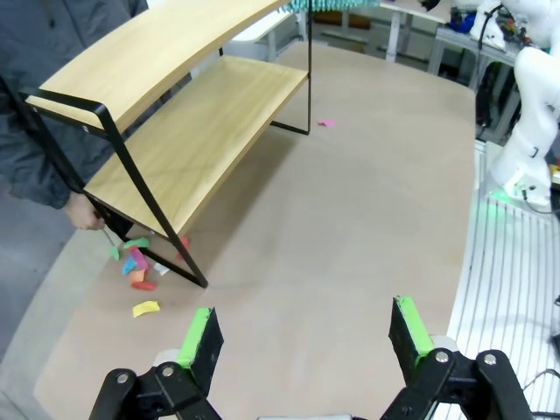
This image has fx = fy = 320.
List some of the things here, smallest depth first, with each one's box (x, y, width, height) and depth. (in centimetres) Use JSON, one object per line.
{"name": "yellow paper piece", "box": [132, 301, 28, 17], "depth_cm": 48.3}
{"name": "red paper piece", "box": [131, 282, 27, 9], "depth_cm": 50.8}
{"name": "orange paper piece", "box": [129, 270, 16, 14], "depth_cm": 52.2}
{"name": "blue paper piece", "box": [122, 256, 14, 20], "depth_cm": 53.4}
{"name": "pink paper piece", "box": [131, 248, 18, 22], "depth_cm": 53.6}
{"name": "green paper piece", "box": [123, 237, 27, 12], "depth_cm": 56.2}

